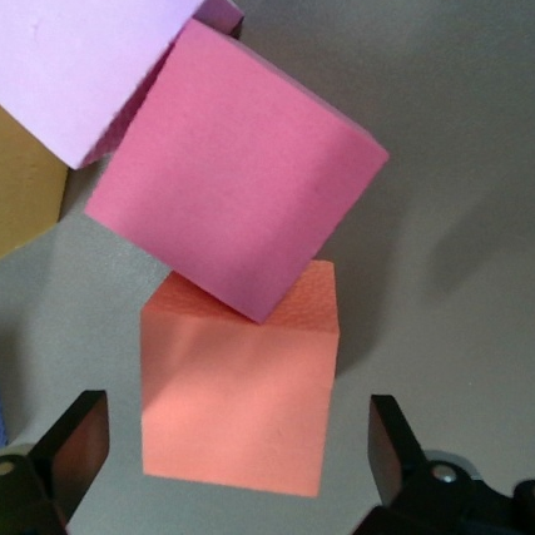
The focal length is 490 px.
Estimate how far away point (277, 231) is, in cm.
13.1
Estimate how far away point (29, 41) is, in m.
0.121
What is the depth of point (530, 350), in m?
0.200
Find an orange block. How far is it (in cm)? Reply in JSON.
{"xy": [237, 387], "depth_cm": 14.9}
